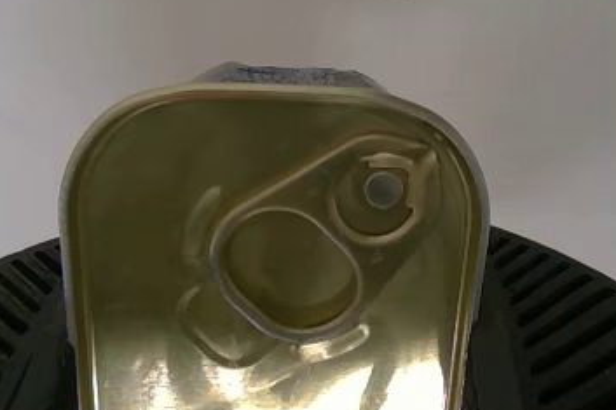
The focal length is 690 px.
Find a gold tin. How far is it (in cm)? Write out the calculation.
Location: (274, 243)
Edge pixels: (77, 349), (465, 349)
Size in the image = 465 - 77 = 388 px
Real size ~ 5.1 cm
Depth = focal length * real size / size in the image = 690 * 5.1 / 388 = 9.1 cm
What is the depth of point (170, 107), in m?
0.08
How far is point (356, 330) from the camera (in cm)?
9.0
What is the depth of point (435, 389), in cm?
9.2
